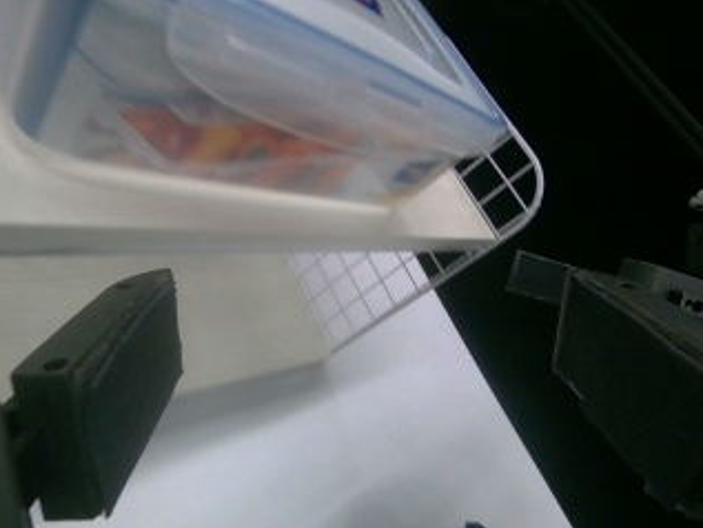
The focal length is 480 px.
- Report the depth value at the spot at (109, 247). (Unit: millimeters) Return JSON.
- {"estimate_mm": 139}
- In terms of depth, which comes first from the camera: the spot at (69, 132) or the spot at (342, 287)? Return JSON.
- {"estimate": "spot at (69, 132)"}
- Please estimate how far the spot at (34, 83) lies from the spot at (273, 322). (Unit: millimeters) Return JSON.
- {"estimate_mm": 310}
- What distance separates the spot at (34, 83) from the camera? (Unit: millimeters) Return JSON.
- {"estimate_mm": 119}
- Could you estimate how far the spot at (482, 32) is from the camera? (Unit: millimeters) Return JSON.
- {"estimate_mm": 1368}
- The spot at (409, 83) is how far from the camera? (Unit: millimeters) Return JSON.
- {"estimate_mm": 164}
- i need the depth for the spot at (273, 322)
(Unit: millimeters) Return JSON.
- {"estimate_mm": 413}
